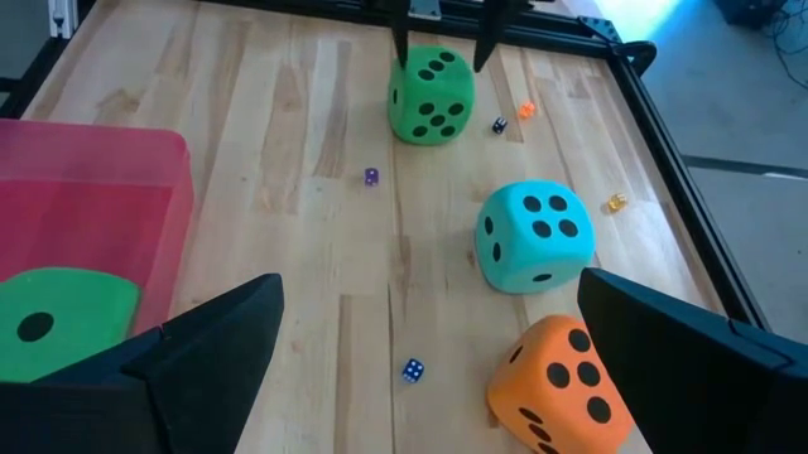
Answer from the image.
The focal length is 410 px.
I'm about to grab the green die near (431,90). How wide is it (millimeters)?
roughly 95 millimeters
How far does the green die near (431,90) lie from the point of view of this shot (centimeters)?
roughly 41.5 centimeters
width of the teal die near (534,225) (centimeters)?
roughly 10.3 centimeters
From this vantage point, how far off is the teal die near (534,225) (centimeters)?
roughly 34.3 centimeters
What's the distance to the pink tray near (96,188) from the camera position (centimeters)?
roughly 37.1 centimeters
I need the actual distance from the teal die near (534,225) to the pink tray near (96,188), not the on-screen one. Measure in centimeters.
roughly 39.1 centimeters
